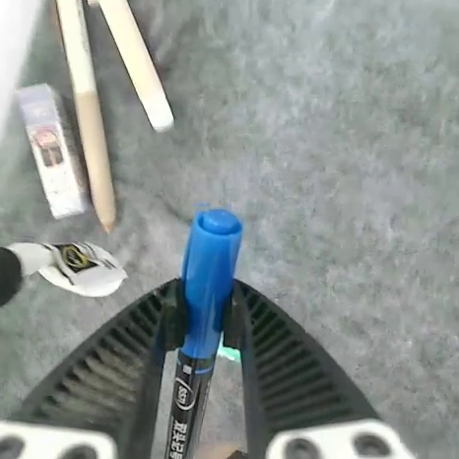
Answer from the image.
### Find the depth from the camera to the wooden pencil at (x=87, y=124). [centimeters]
About 21.5 centimeters

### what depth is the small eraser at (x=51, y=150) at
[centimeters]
About 21.4 centimeters

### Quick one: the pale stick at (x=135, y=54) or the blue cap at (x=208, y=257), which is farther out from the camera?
The pale stick

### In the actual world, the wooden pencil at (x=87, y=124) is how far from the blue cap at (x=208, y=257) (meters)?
About 0.129 meters

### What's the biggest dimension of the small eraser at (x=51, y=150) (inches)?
About 2.5 inches

